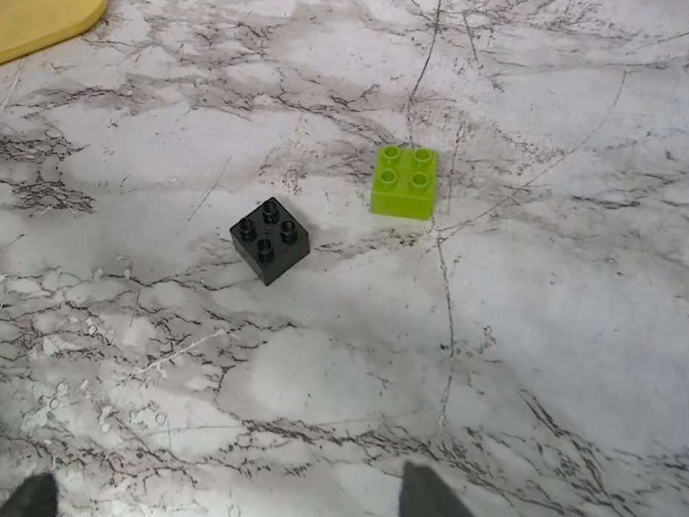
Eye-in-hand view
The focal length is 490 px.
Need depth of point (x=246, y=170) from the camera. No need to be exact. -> 311 mm
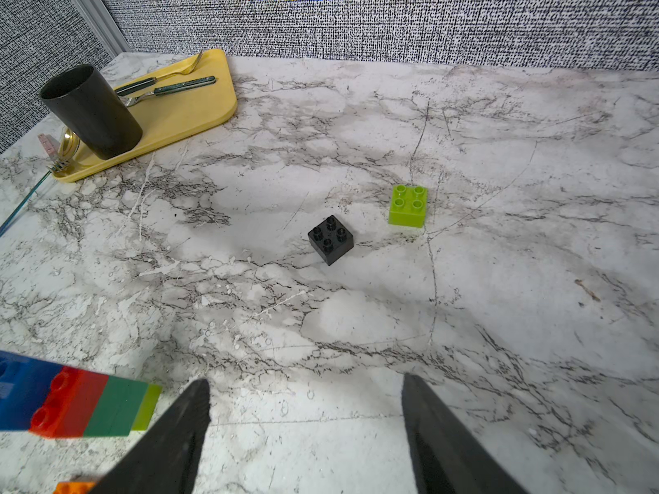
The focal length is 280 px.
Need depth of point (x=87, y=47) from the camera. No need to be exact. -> 600 mm
